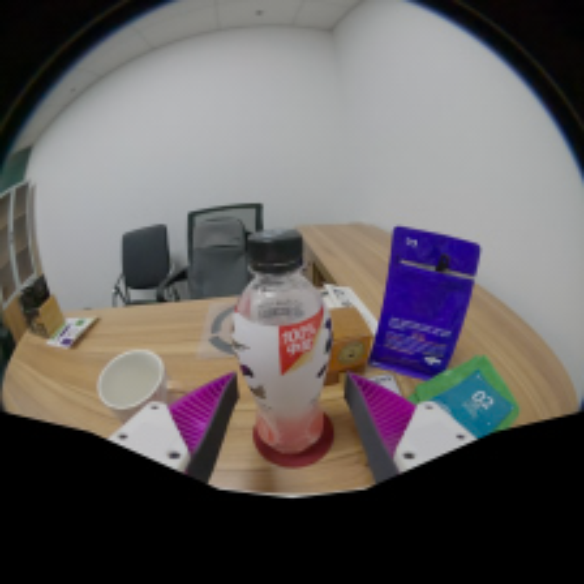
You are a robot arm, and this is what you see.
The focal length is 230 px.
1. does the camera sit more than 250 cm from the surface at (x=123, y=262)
No
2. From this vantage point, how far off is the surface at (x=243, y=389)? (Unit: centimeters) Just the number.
27.8
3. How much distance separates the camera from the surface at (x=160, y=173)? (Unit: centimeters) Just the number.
120.0
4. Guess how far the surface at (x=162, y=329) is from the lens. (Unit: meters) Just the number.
0.399
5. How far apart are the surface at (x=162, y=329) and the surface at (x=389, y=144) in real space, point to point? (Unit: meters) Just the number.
1.180
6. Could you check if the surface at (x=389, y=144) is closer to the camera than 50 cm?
No
